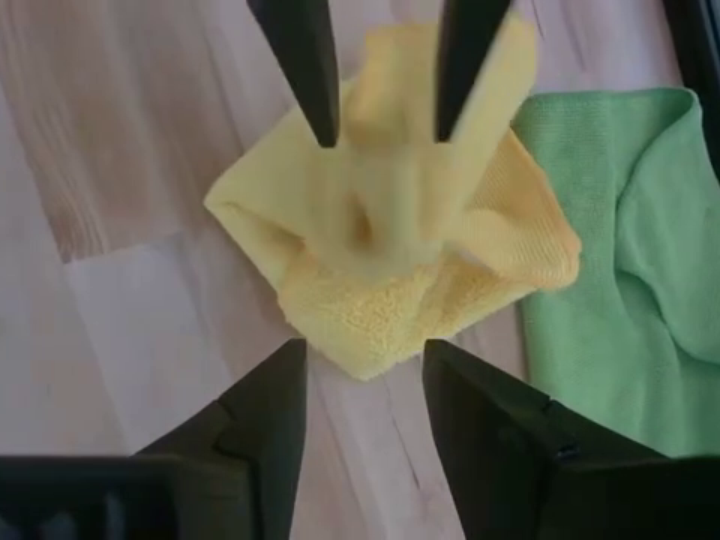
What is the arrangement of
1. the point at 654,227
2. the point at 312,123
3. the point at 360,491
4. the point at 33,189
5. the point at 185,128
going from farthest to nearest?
the point at 654,227
the point at 360,491
the point at 185,128
the point at 33,189
the point at 312,123

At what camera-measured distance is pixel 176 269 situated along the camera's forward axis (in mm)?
184

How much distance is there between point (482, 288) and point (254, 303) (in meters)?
0.09

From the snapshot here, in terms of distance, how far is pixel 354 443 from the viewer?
215 mm

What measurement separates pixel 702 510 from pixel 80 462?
0.156 feet

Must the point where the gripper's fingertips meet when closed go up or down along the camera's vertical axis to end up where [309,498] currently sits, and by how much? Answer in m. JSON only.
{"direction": "down", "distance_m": 0.077}

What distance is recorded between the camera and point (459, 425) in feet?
0.28

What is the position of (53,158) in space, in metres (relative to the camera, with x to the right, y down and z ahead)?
(-0.110, -0.040, 0.166)

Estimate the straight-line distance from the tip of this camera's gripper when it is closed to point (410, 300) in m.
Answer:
0.08

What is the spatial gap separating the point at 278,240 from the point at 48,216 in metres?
0.08

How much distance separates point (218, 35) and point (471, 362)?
0.577 ft

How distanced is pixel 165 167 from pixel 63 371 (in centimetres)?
8.4

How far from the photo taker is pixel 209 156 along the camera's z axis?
0.634 feet

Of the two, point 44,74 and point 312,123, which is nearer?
point 312,123

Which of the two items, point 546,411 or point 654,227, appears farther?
point 654,227

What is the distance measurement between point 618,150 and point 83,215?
298 mm

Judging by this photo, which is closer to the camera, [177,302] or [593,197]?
[177,302]

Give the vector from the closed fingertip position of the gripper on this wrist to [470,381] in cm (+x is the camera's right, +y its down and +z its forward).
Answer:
(1.6, -0.1, -2.7)

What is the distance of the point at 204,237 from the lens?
0.19 meters

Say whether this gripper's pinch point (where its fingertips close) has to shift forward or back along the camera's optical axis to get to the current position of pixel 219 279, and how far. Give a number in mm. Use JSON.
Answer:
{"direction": "forward", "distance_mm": 82}

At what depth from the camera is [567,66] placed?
0.985 feet

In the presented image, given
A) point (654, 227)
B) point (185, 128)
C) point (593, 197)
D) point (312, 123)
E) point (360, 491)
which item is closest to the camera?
point (312, 123)

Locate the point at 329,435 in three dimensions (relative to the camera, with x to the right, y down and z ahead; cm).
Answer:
(-1.4, 7.2, 21.0)

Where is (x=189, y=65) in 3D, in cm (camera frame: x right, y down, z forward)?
(-6.9, -8.3, 19.2)

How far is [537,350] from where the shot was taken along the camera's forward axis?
0.871ft

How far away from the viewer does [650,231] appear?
309mm

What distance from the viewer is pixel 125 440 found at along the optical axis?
171 mm
